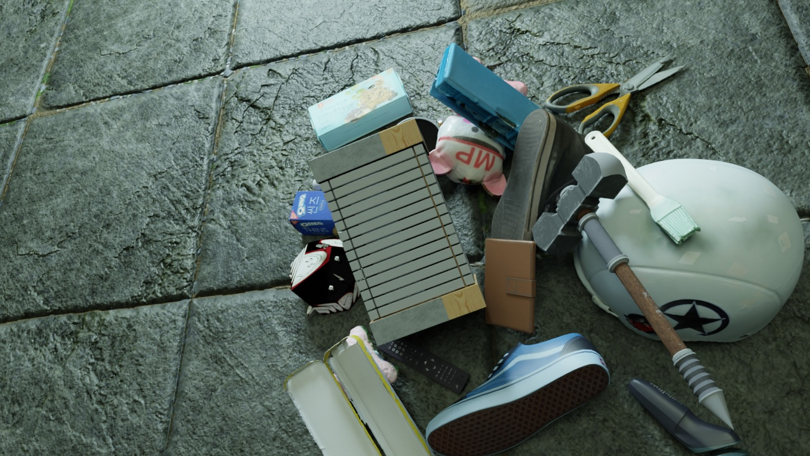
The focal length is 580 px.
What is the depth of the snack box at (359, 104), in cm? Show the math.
Opposite edges: (314, 131), (404, 89)
Actual size across the line of sight ≈ 17.6 cm
Apparent size = √((404 - 314)² + (131 - 89)²) = 99 px
Distance = focal length × actual size / apparent size = 580 × 17.6 / 99 = 103.1 cm
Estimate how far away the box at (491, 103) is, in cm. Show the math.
Opposite edges: (439, 65), (522, 124)
Actual size across the line of sight ≈ 15.1 cm
Apparent size = √((522 - 439)² + (124 - 65)²) = 102 px
Distance = focal length × actual size / apparent size = 580 × 15.1 / 102 = 85.9 cm
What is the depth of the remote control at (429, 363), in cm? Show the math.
Opposite edges: (387, 342), (465, 386)
Actual size across the line of sight ≈ 12.6 cm
Apparent size = √((465 - 387)² + (386 - 342)²) = 90 px
Distance = focal length × actual size / apparent size = 580 × 12.6 / 90 = 81.2 cm
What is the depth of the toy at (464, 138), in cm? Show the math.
Opposite edges: (517, 81), (490, 195)
Actual size across the line of sight ≈ 18.4 cm
Apparent size = √((517 - 490)² + (195 - 81)²) = 117 px
Distance = focal length × actual size / apparent size = 580 × 18.4 / 117 = 91.2 cm
